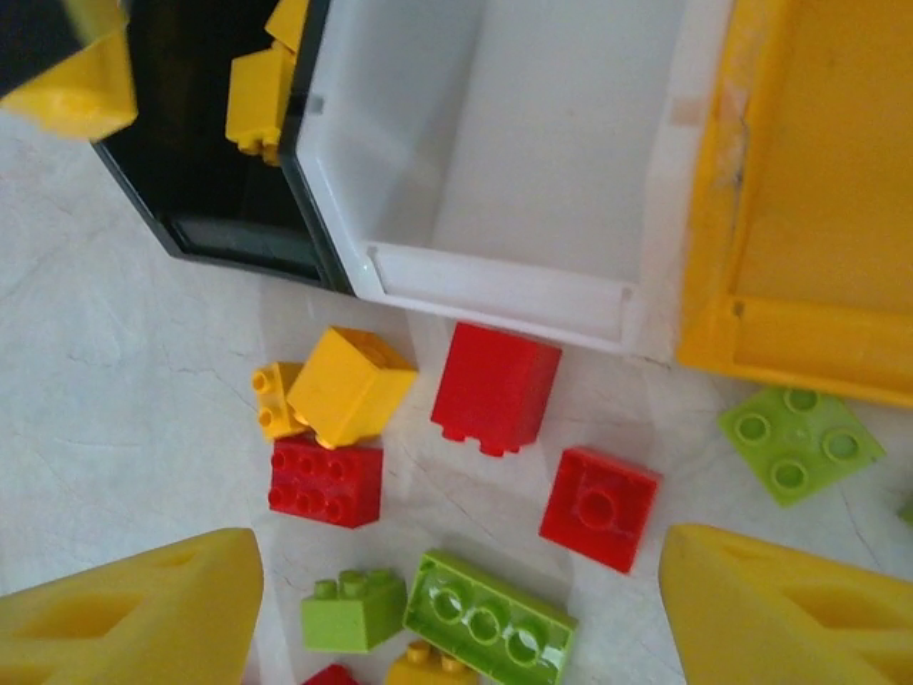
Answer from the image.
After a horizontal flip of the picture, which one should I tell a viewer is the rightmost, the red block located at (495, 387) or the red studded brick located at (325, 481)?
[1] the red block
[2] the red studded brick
[2]

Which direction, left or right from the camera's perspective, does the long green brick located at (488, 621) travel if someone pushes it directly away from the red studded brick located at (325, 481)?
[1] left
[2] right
[2]

